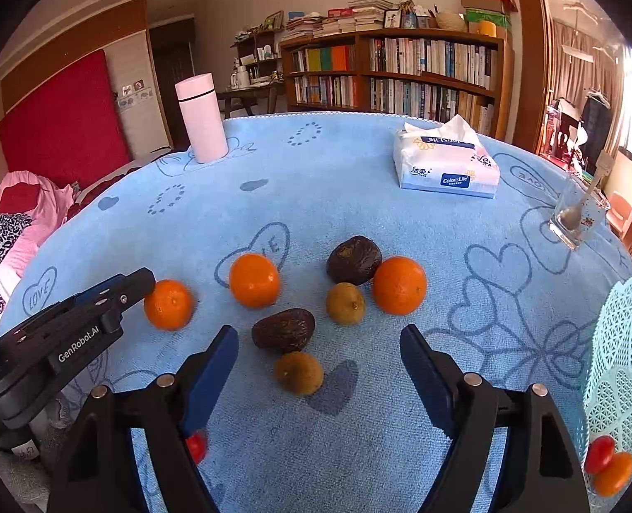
Operator: Tell which is farther away: pixel [271, 56] or pixel [402, 229].
Robot: pixel [271, 56]
Operator: Let me know the depth of pixel [339, 154]. Measure in mm.
Robot: 345 mm
Operator: Is it the case that pixel [457, 403] lies farther from the camera than pixel [172, 139]? True or false?
Robot: false
Operator: Judging by depth only, is pixel [241, 369] nearer to the viewer than pixel [262, 478]? True or false?
Robot: false
Operator: I need the actual distance from pixel [262, 478] to pixel [339, 154], not the on-screen one. Measure in mm.
Robot: 370 mm
Operator: Using depth, how far is pixel [457, 403] from pixel [271, 56], in mm?
Robot: 2635 mm
